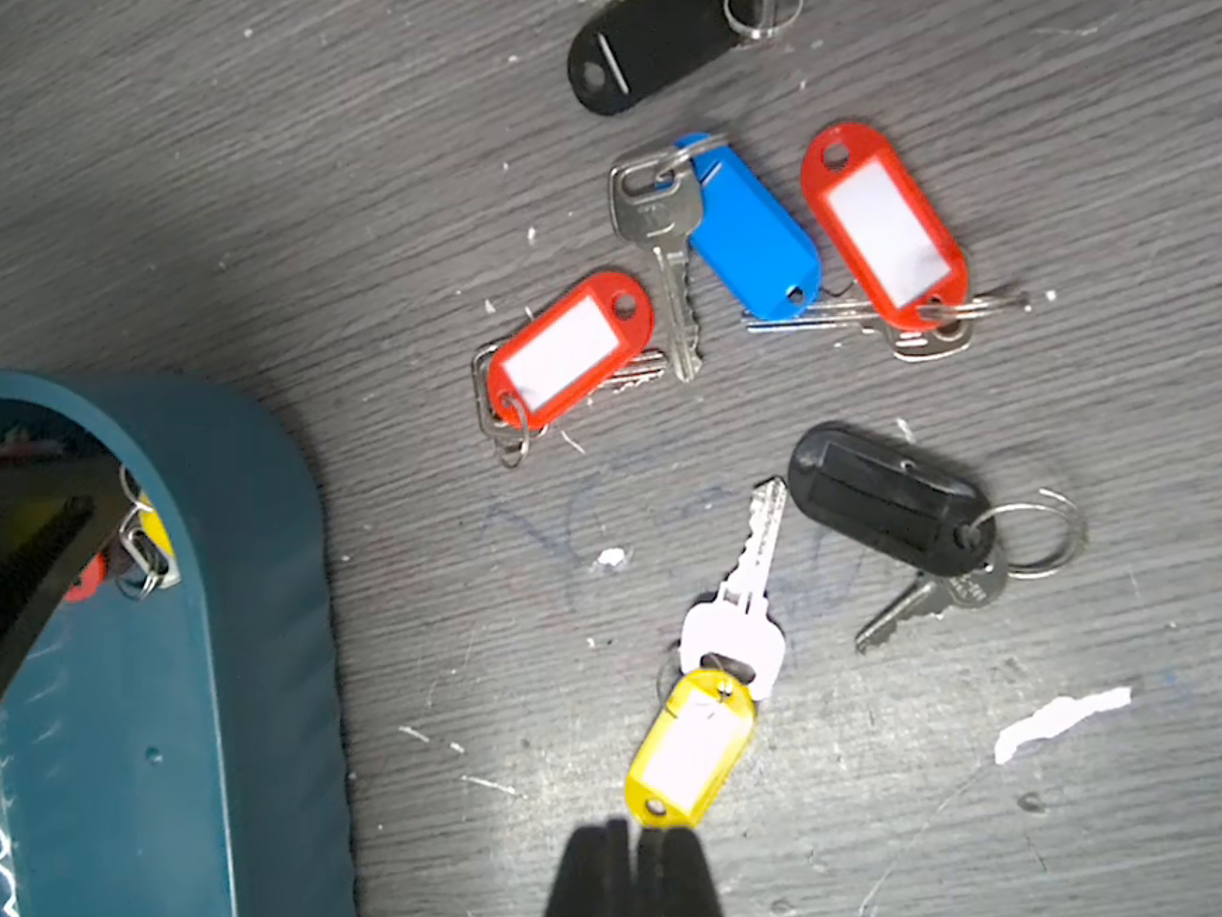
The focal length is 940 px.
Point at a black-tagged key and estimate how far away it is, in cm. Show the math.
Pixel: (864, 483)
Endpoints: (794, 450), (994, 545)
Apparent span = √((994 − 794)² + (545 − 450)²) = 221 px
Actual span ≈ 5.0 cm
Distance from the camera = focal length × actual span / apparent span = 940 × 5.0 / 221 = 21.3 cm
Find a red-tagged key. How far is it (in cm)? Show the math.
Pixel: (594, 332)
Endpoints: (493, 411), (644, 288)
Apparent span = √((644 − 493)² + (411 − 288)²) = 195 px
Actual span ≈ 5.1 cm
Distance from the camera = focal length × actual span / apparent span = 940 × 5.1 / 195 = 24.6 cm
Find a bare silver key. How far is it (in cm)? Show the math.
Pixel: (939, 594)
Endpoints: (868, 622), (1005, 568)
Apparent span = √((1005 − 868)² + (622 − 568)²) = 147 px
Actual span ≈ 3.5 cm
Distance from the camera = focal length × actual span / apparent span = 940 × 3.5 / 147 = 22.4 cm
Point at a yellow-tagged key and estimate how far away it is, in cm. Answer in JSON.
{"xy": [706, 723], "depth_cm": 24.0}
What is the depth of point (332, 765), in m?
0.261
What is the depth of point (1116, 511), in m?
0.213
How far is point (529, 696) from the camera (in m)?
0.260
